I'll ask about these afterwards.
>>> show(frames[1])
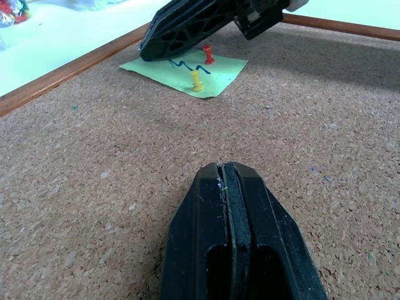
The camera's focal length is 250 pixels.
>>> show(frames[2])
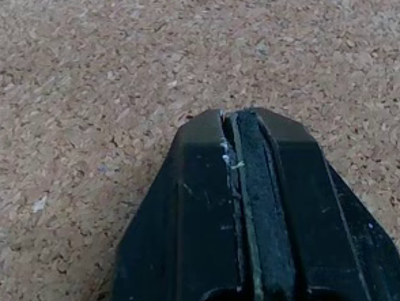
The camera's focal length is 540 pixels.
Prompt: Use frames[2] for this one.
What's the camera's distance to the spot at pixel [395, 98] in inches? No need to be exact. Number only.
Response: 5

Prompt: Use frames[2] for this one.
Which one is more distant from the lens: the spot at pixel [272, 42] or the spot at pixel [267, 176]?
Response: spot at pixel [272, 42]

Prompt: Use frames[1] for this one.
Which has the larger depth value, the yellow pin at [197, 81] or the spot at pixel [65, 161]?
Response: yellow pin at [197, 81]

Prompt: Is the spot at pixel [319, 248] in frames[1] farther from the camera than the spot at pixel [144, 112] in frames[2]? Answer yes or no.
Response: no

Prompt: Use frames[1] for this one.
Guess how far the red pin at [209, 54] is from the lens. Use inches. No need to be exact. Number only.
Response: 7

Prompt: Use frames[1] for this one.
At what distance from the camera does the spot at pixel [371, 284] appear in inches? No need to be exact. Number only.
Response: 3

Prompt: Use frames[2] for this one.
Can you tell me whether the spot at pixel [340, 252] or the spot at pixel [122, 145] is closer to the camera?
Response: spot at pixel [340, 252]

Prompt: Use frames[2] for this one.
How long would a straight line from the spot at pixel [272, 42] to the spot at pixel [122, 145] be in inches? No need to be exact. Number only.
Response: 2

